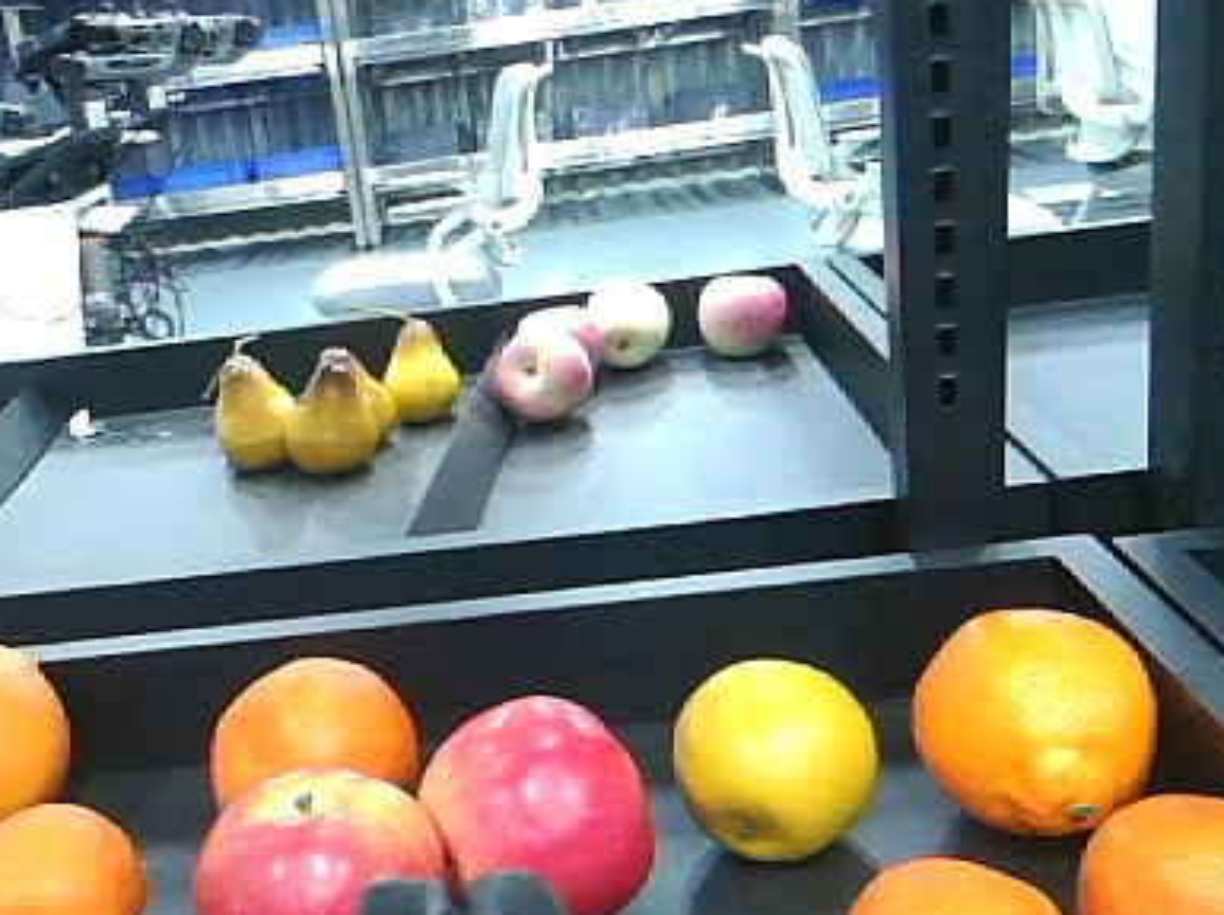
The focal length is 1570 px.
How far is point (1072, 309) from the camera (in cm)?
149.0
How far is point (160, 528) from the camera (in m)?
1.24
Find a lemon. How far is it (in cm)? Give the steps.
Location: (774, 745)
Edge pixels: (675, 759), (879, 759)
Size in pixels = 879 - 675 = 204 px
True size ≈ 8.3 cm
Depth = focal length · true size / size in pixels = 1570 · 8.3 / 204 = 63.9 cm
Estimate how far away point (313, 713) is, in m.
0.69
